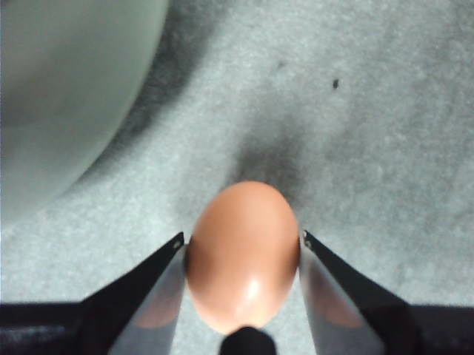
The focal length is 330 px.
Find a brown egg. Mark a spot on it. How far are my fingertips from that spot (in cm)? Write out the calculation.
Where the fingertips would meet: pixel (242, 240), depth: about 13.4 cm
Brown egg: pixel (242, 257), depth: about 10.9 cm
Ahead = object depth - fingertip depth = 10.9 - 13.4 = -2.5 cm
Right of the fingertips: about 0.0 cm
Down from the fingertips: about 0.1 cm
Distance = sqrt(ahead^2 + right^2 + down^2) = sqrt((-2.5)^2 + 0.0^2 + 0.1^2) = 2.5 cm
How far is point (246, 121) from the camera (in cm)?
14.9
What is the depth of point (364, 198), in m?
0.146
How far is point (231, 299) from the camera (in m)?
0.108
